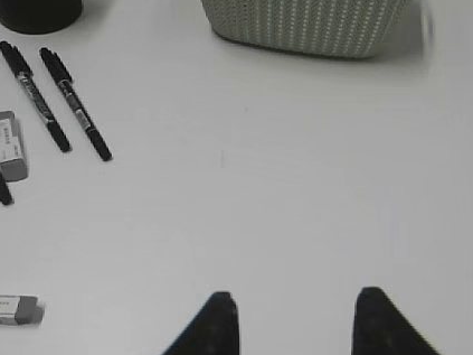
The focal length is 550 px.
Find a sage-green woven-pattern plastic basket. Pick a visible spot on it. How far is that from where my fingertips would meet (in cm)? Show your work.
Where the fingertips would meet: at (299, 334), depth ≈ 12.1 cm
Sage-green woven-pattern plastic basket: at (317, 12), depth ≈ 46.1 cm
Forward = object depth − fingertip depth = 46.1 − 12.1 = 34.0 cm
Right of the fingertips ≈ 1.1 cm
Down from the fingertips ≈ -19.8 cm
Straight-line distance = √(forward² + right² + down²) = √(34.0² + 1.1² + (-19.8)²) = 39.4 cm
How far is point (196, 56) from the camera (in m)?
0.489
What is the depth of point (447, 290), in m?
0.375
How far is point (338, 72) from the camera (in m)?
0.498
